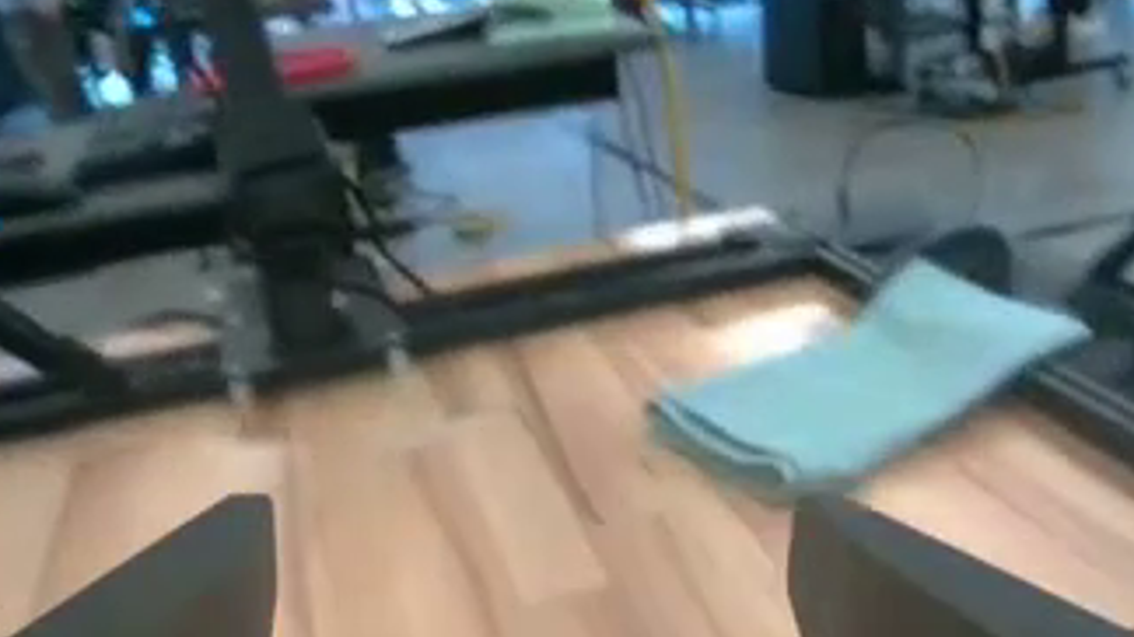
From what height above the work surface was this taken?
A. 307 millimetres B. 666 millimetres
A
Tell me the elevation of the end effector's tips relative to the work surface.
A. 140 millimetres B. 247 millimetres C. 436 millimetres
B
